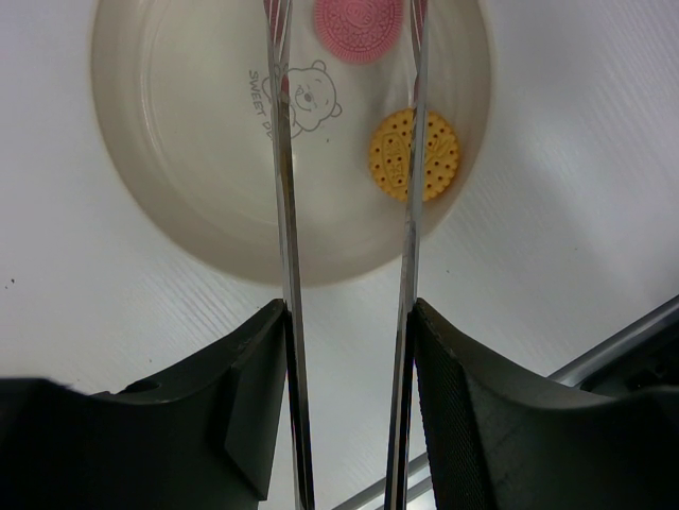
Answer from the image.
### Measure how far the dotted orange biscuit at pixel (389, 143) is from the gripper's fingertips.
103 millimetres

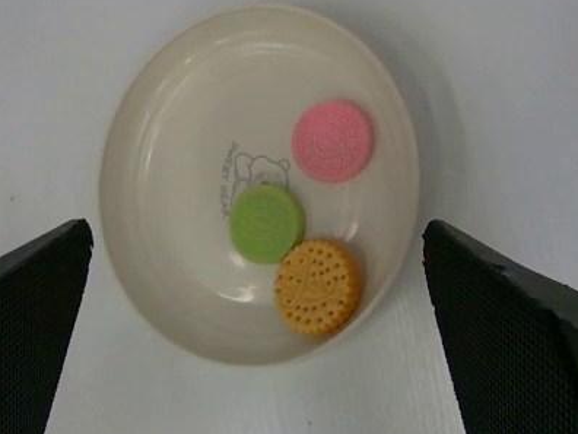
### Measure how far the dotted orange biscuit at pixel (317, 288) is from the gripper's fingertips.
147 millimetres

